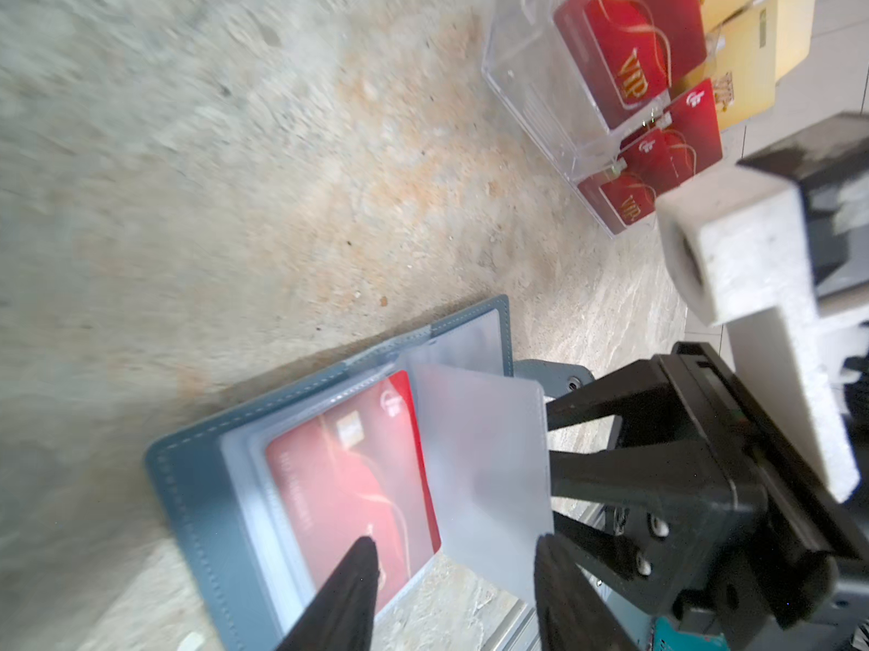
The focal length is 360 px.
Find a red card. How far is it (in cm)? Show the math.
Location: (344, 463)
Edge pixels: (292, 527), (425, 478)
Size in the image = sqrt((425 - 292)**2 + (527 - 478)**2) = 142 px
Actual size ~ 5.3 cm
Distance from the camera = focal length * actual size / size in the image = 360 * 5.3 / 142 = 13.4 cm
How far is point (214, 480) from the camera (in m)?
0.100
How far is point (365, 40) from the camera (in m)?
0.127
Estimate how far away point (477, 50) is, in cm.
16.8
